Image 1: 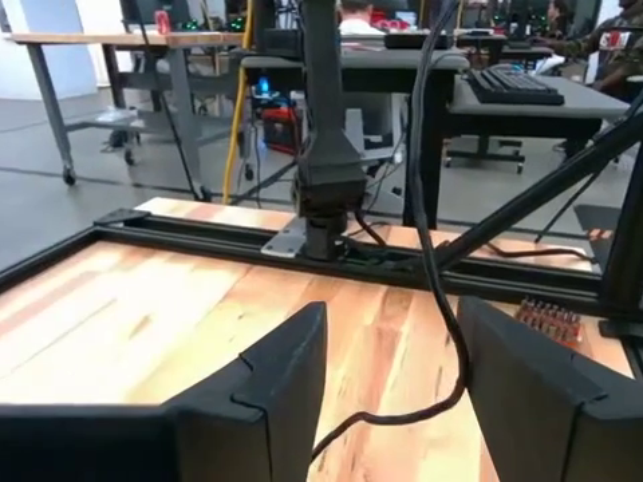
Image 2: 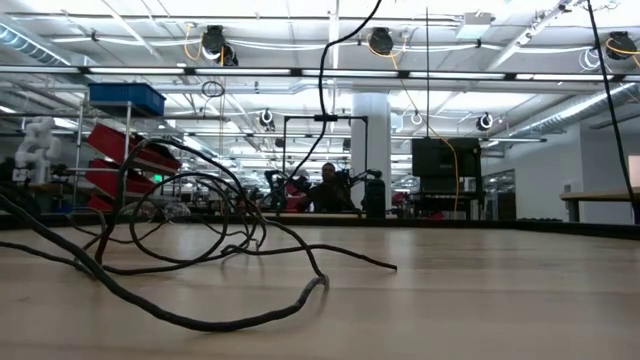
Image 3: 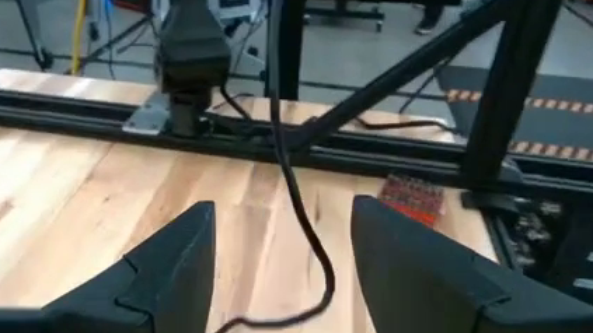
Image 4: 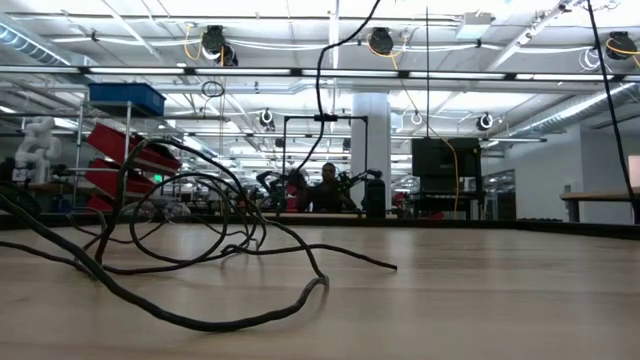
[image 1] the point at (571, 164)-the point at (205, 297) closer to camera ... point at (571, 164)
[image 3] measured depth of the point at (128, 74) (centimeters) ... 255
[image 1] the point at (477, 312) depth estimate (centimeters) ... 9
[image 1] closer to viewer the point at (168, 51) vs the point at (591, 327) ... point at (591, 327)
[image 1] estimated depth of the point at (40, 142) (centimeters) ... 399
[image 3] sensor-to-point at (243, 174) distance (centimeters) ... 55
